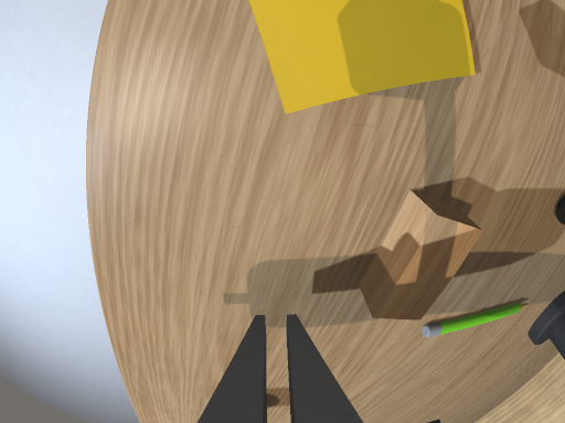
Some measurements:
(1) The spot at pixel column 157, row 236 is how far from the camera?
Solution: 12 centimeters
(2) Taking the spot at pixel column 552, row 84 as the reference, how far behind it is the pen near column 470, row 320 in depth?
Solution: 8 centimeters
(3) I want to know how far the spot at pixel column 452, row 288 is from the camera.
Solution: 16 centimeters
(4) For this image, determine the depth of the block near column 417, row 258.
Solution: 11 centimeters
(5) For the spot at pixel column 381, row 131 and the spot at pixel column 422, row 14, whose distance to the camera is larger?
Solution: the spot at pixel column 381, row 131
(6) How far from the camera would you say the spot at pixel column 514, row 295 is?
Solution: 19 centimeters
